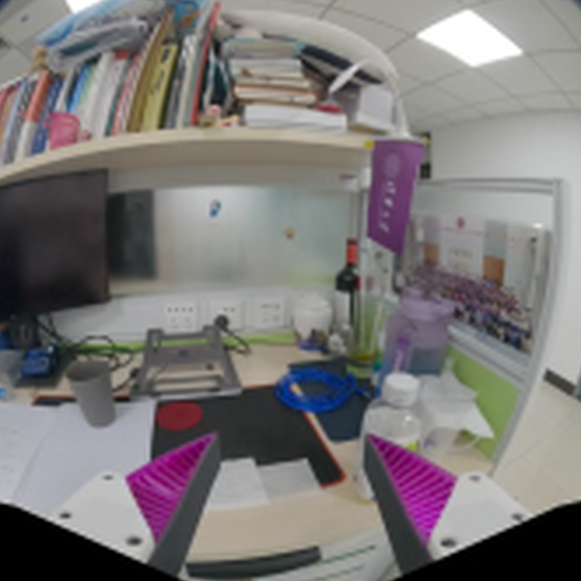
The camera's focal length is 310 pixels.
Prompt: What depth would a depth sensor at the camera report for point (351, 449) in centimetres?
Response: 42.5cm

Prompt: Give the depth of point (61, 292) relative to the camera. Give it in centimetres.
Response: 56.2cm

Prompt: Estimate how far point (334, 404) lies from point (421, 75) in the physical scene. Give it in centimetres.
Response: 238.0cm

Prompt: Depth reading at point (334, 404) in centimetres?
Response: 53.2cm

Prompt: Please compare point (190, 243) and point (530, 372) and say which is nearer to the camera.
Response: point (530, 372)

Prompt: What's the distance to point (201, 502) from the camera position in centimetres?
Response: 9.6cm

